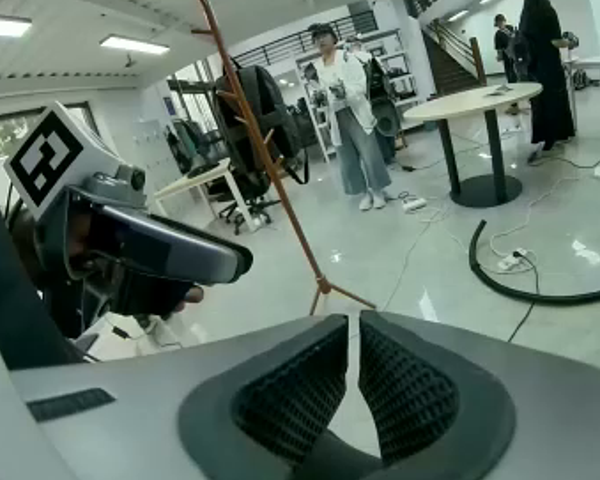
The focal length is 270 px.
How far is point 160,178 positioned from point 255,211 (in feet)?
8.881

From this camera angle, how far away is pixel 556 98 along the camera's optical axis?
4.760 feet

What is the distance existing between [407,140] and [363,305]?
134.02 inches

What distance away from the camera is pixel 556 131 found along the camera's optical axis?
1.599m

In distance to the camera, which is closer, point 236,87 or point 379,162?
point 236,87

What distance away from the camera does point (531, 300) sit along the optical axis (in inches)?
35.95

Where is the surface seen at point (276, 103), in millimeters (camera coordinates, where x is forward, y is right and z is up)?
(1056, -115, 572)

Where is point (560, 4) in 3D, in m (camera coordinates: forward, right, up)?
(2.459, 5.171, 4.610)

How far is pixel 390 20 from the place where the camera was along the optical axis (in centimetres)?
369.2

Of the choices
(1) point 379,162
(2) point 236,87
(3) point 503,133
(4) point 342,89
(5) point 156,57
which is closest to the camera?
(2) point 236,87

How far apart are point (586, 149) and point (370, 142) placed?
6.768 ft

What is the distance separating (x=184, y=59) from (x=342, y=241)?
4.742 meters

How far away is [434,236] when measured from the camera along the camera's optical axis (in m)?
1.626

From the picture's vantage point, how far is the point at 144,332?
6.639ft

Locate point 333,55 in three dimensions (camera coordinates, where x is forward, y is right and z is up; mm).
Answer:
(1704, 209, 1373)

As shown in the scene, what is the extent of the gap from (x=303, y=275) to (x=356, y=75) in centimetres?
151.5

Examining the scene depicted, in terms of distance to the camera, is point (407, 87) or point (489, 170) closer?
point (489, 170)

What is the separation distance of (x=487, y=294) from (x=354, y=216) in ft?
4.569

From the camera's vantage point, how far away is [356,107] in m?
1.818

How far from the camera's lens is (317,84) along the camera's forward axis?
6.285 ft

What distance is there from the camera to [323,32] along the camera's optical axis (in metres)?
1.607

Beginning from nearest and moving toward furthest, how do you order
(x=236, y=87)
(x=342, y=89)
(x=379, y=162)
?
(x=236, y=87)
(x=342, y=89)
(x=379, y=162)

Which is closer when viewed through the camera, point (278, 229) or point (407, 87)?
point (278, 229)
